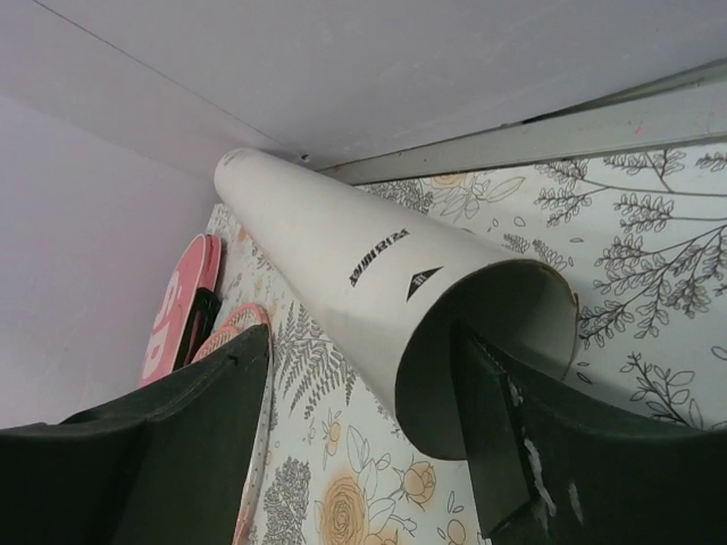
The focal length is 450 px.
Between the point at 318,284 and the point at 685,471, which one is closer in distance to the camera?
the point at 685,471

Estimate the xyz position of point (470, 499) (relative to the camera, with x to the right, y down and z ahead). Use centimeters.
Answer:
(3.9, 8.0, 16.0)

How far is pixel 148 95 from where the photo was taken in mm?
419

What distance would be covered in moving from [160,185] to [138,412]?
744 millimetres

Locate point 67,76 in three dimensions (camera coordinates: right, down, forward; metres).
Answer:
(-0.300, -0.204, 0.447)

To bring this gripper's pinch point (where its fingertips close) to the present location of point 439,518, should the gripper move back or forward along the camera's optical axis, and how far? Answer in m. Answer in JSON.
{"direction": "forward", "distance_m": 0.020}

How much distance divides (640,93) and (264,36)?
0.619 ft

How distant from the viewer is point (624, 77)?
0.170 meters

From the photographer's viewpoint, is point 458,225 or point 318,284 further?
point 458,225

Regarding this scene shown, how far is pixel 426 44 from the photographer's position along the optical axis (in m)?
0.199

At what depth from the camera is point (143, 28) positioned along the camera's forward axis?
289mm

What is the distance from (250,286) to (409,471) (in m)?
0.300

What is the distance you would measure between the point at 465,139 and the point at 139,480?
243 mm

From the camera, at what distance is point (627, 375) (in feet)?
0.426

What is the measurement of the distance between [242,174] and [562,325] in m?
0.272

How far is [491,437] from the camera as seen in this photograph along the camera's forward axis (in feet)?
0.339

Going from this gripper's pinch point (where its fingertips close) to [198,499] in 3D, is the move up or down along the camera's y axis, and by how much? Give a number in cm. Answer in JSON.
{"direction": "down", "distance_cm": 2.4}

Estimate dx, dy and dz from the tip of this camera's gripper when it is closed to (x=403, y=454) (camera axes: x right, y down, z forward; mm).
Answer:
(19, 59, 46)

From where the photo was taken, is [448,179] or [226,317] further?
[226,317]

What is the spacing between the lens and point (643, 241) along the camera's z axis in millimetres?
139

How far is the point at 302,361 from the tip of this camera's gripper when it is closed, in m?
0.163

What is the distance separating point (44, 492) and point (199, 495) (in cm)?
4.1

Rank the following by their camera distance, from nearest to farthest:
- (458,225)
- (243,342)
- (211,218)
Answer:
(243,342), (458,225), (211,218)

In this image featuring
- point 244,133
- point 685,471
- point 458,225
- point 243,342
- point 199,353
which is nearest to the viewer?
point 685,471

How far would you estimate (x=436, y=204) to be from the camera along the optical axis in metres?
0.235

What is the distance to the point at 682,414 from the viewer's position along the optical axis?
4.55 inches

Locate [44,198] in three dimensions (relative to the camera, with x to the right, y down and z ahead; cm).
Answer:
(-47.7, -11.9, 65.9)
